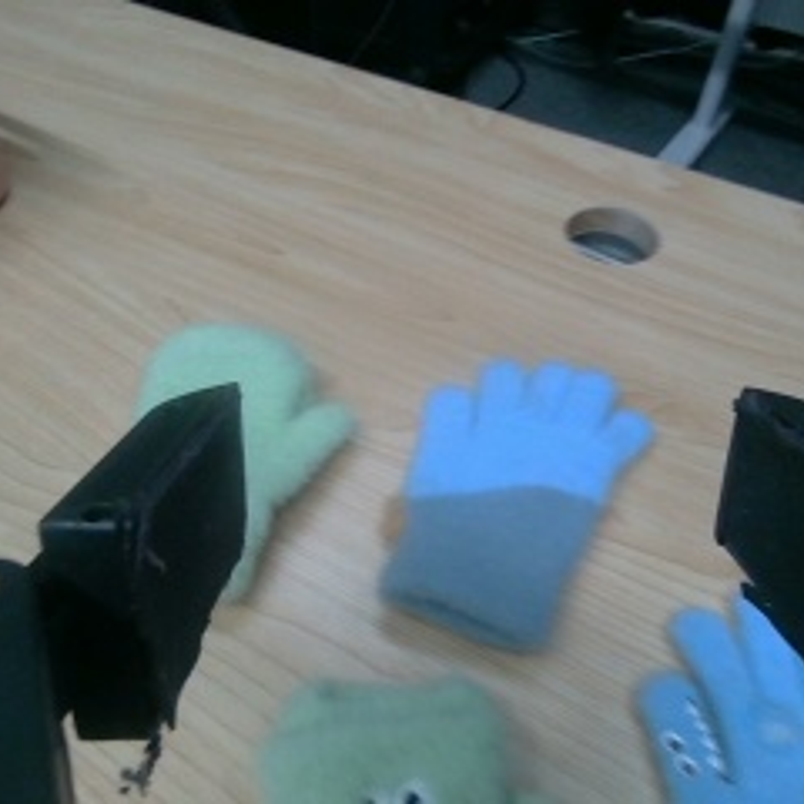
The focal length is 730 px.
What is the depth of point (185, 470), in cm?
8.0
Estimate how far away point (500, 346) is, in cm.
32.9
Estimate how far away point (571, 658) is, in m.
0.237
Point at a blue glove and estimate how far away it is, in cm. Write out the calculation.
Pixel: (514, 487)
Endpoints: (418, 444), (591, 531)
Apparent size = √((591 − 418)² + (531 − 444)²) = 194 px
Physical size ≈ 7.3 cm
Distance from the camera = focal length × physical size ÷ apparent size = 730 × 7.3 ÷ 194 = 27.5 cm
